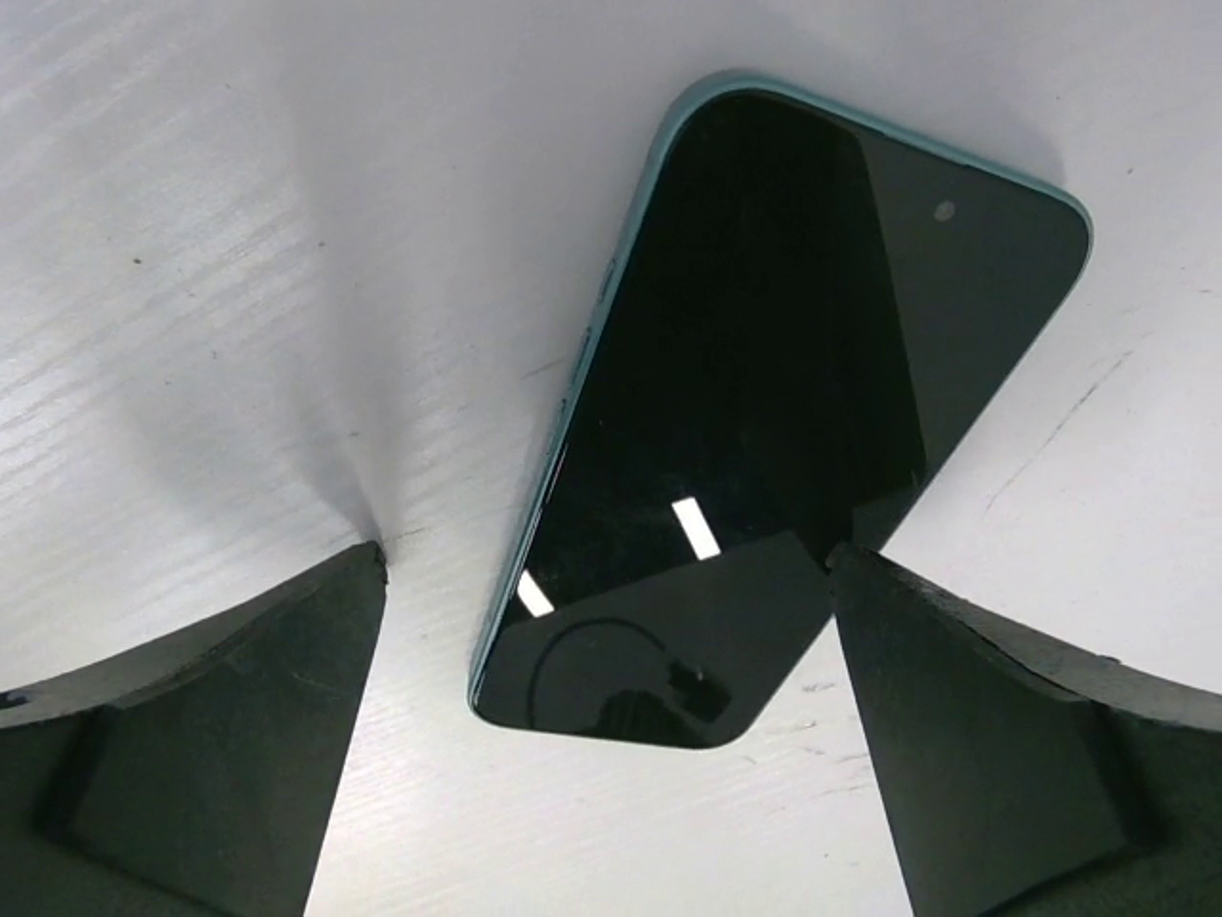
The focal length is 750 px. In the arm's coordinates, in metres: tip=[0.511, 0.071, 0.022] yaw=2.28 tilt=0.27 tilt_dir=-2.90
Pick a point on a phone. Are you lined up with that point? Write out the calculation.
Phone: at (829, 285)
Spot straight below the gripper: (607, 554)
Gap right in the picture ≈ 0.036 m
Gap up in the picture ≈ 0.055 m
Picture right, in the arm's axes = (cos(yaw), sin(yaw)) = (cos(2.28), sin(2.28)) = (-0.651, 0.759)
Picture up, in the arm's axes = (-sin(yaw), cos(yaw)) = (-0.759, -0.651)
Move = gap right · picture right + gap up · picture up = 0.036 · (-0.651, 0.759) + 0.055 · (-0.759, -0.651) = (-0.065, -0.008) m
Target = tip + move = (0.511, 0.071) + (-0.065, -0.008) = (0.446, 0.063) m
Distance to move = √((-0.065)² + (-0.008)²) = 0.065 m
Lined up (within 0.02 m)? 0.065 ≥ 0.02, so no
